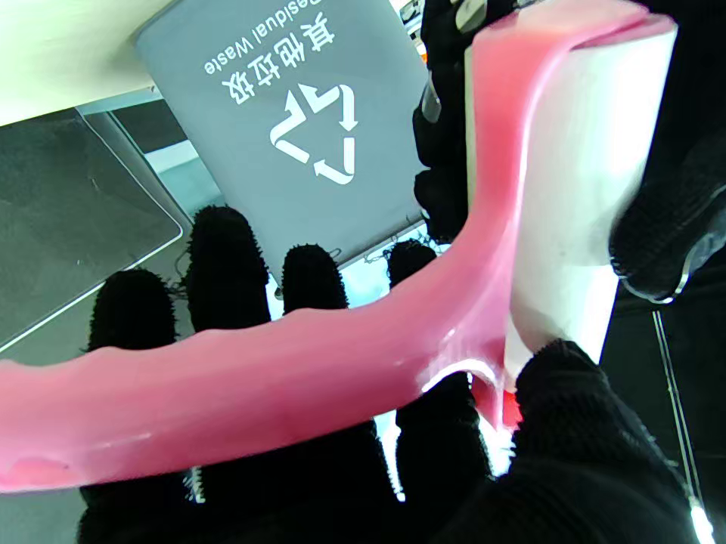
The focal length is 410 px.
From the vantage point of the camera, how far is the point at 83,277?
1.341 ft

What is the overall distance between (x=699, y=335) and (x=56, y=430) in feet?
13.57

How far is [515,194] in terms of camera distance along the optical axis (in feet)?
0.28

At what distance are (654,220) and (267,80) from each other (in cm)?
31.1

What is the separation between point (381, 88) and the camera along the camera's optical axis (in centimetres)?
32.7

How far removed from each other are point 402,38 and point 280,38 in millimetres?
94

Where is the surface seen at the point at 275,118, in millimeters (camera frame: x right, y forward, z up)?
(-71, 340, 125)

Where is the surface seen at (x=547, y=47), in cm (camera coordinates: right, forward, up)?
(3.6, 7.9, 4.3)

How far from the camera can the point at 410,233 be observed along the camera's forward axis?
1.158ft

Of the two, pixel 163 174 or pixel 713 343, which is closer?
pixel 163 174

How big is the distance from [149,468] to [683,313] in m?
4.27

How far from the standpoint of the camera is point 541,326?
4.32 inches

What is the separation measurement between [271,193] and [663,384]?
3.80 metres

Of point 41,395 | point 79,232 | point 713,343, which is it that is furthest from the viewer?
point 713,343

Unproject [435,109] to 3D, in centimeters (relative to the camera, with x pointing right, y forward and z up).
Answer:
(2.2, 12.5, 4.9)

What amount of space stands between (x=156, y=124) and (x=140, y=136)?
0.04 metres

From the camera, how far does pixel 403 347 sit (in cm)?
8.0

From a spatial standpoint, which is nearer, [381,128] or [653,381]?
[381,128]

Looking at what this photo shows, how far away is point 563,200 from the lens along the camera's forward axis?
0.309 ft

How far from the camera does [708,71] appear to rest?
0.12 m

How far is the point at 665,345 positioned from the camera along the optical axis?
130.35 inches

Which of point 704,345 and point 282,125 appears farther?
point 704,345

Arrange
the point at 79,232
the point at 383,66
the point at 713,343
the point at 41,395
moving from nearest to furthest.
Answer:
the point at 41,395, the point at 383,66, the point at 79,232, the point at 713,343
